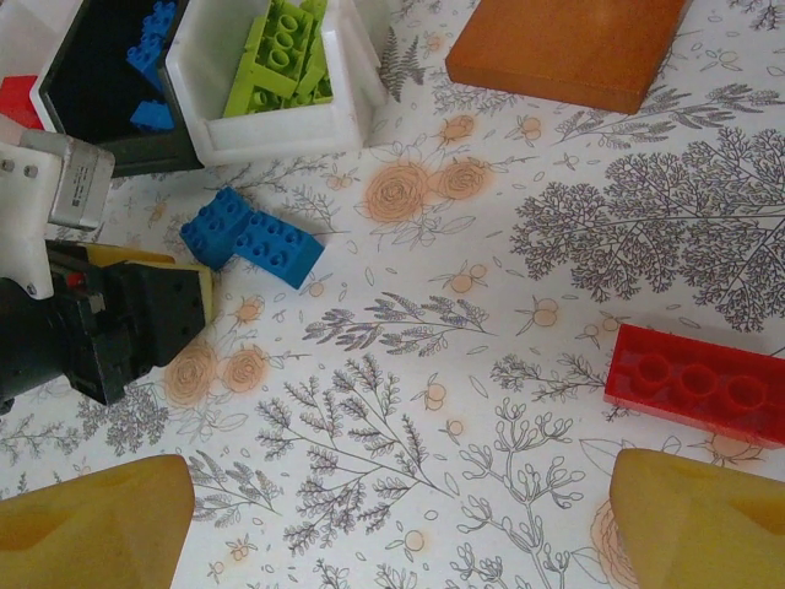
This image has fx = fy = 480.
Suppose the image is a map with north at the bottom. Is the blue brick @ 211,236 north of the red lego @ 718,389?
no
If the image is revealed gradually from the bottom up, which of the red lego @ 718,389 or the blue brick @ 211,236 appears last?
the blue brick
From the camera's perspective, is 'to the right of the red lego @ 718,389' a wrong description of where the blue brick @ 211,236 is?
yes
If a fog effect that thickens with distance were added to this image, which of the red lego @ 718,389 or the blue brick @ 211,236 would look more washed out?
the blue brick
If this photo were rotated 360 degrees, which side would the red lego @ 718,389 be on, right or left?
right
